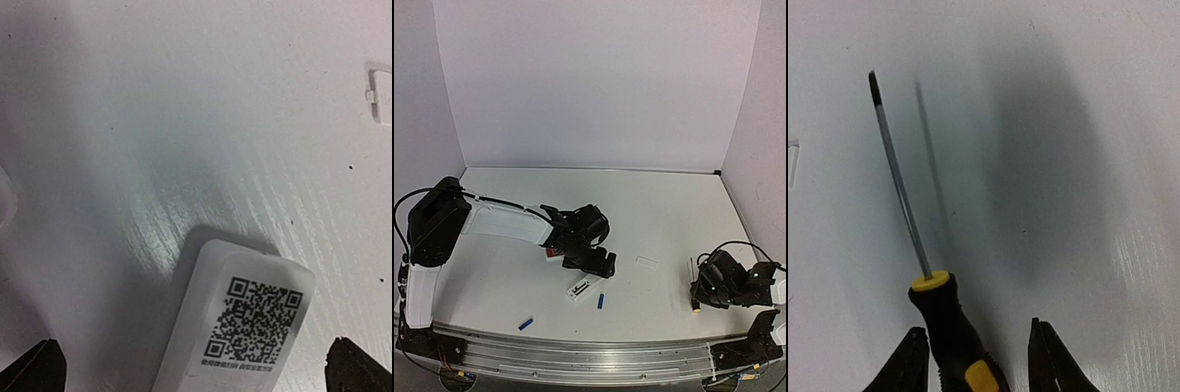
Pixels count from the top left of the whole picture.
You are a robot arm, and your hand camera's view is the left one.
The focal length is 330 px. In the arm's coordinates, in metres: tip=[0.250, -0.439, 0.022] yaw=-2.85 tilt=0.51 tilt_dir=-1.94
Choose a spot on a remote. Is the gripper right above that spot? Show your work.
Remote: at (223, 374)
Spot straight below the gripper: (193, 363)
Gap right in the image ≈ 0.007 m
Gap up in the image ≈ -0.001 m
Image right, in the arm's axes = (cos(yaw), sin(yaw)) = (cos(-2.85), sin(-2.85)) = (-0.958, -0.287)
Image up, in the arm's axes = (-sin(yaw), cos(yaw)) = (0.287, -0.958)
Move = gap right · image right + gap up · image up = 0.007 · (-0.958, -0.287) + (-0.001) · (0.287, -0.958) = (-0.007, -0.001) m
Goal = tip + move = (0.250, -0.439) + (-0.007, -0.001) = (0.243, -0.440) m
Distance to move = √((-0.007)² + (-0.001)²) = 0.007 m
Lined up (within 0.02 m)? 0.007 < 0.02, so yes
